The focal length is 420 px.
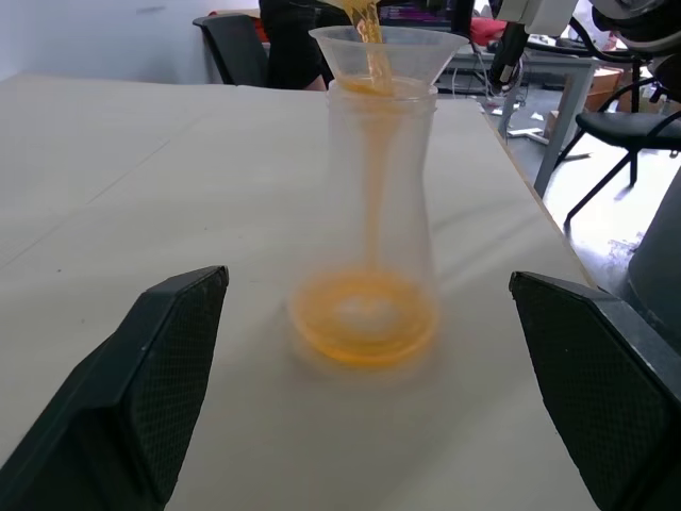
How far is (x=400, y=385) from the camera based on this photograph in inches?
7.66

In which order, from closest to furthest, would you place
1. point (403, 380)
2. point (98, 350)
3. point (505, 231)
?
point (98, 350) → point (403, 380) → point (505, 231)

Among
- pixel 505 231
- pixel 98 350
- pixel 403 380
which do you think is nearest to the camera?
pixel 98 350

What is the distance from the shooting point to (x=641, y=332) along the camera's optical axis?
6.7cm

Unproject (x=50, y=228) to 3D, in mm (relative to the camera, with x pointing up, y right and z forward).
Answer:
(22, -214, 307)

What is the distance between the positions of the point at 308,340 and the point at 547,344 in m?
0.145

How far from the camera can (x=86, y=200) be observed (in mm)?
345

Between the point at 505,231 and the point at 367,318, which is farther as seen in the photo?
the point at 505,231

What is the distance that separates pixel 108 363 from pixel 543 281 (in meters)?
0.084

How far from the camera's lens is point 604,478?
6.8 centimetres

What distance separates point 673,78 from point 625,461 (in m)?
0.361

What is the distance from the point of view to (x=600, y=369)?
6.8cm

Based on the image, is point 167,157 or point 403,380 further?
point 167,157

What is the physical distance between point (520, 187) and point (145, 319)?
398mm

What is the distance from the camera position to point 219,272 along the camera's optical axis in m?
0.096

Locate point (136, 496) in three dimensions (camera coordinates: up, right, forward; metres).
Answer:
(-0.036, -0.031, 0.063)

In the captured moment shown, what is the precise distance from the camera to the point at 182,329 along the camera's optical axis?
0.239ft

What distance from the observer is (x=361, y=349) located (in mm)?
210

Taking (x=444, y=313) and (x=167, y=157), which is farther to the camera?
(x=167, y=157)

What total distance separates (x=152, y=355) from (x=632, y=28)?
35.8 centimetres

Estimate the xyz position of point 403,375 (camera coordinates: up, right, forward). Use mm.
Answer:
(-56, 30, 200)

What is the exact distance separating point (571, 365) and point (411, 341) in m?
0.142

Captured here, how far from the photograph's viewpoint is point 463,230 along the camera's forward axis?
32.6cm
